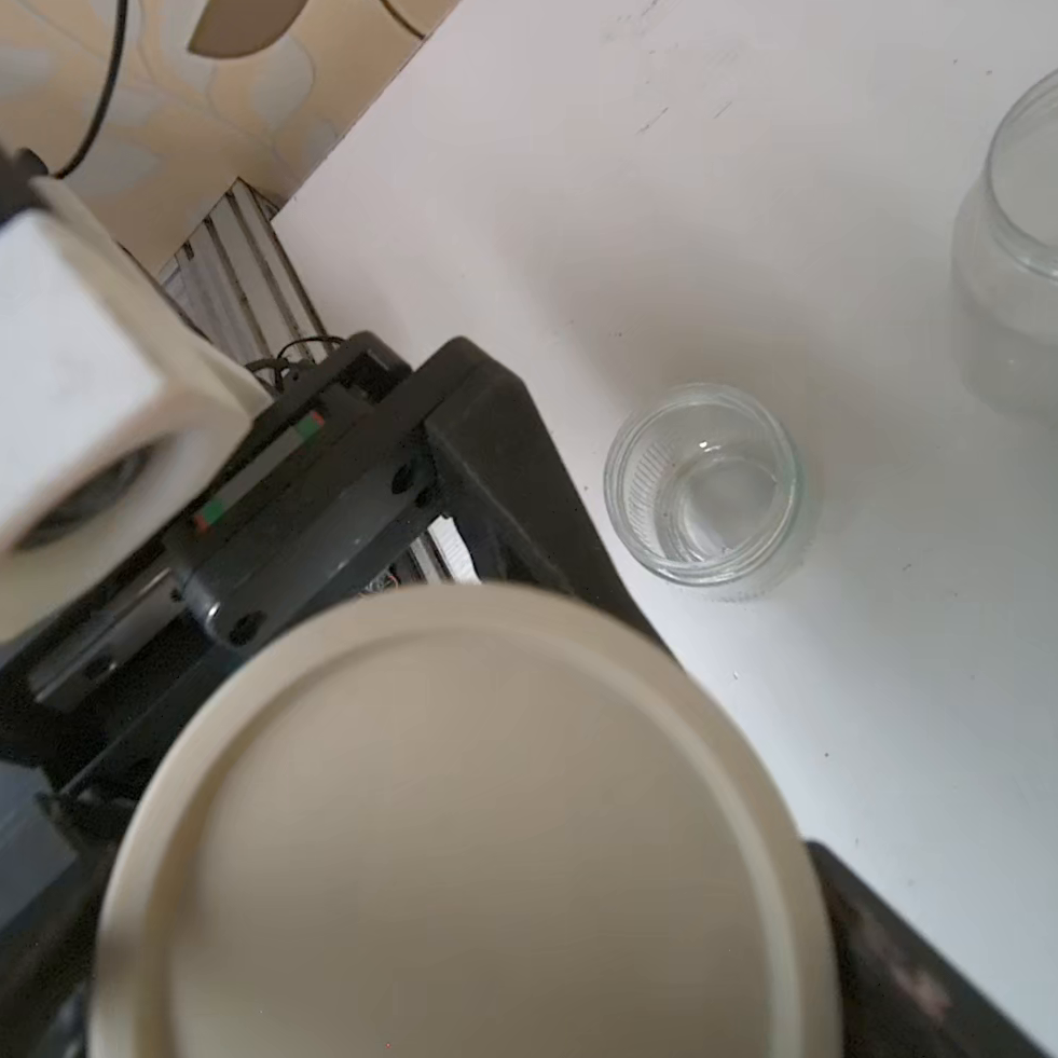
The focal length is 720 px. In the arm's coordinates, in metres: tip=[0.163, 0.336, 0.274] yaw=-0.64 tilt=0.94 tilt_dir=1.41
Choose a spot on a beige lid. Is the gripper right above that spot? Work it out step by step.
Beige lid: at (458, 909)
Where the gripper would land: (776, 795)
Offset right in the picture ~ 0.009 m, ignoring height (the point only appears left of the landing spot because of the viewpoint)
Offset up in the picture ~ 0.001 m
Picture right, in the arm's axes = (cos(yaw), sin(yaw)) = (cos(-0.64), sin(-0.64)) = (0.802, -0.597)
Picture up, in the arm's axes = (-sin(yaw), cos(yaw)) = (0.597, 0.802)
Move = offset right * picture right + offset up * picture up = 0.009 * (0.802, -0.597) + 0.001 * (0.597, 0.802) = (0.008, -0.005) m
Target = tip + move = (0.163, 0.336) + (0.008, -0.005) = (0.171, 0.331) m
Length of the move = sqrt(0.008**2 + (-0.005)**2) = 0.009 m
Lined up (within 0.02 m)? 0.009 < 0.02, so yes
